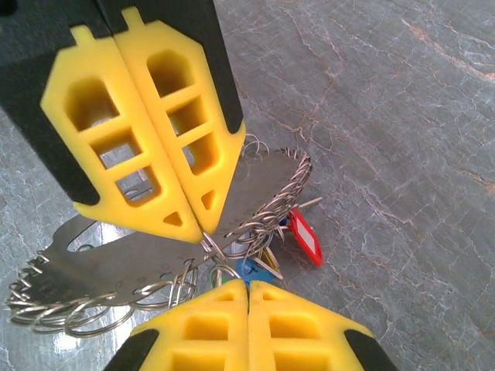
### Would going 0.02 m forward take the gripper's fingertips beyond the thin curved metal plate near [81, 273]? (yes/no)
no

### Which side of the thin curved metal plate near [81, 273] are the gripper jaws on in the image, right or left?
right

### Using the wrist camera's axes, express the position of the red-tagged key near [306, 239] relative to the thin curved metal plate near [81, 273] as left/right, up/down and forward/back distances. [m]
right by 0.108 m, up by 0.004 m, forward by 0.059 m

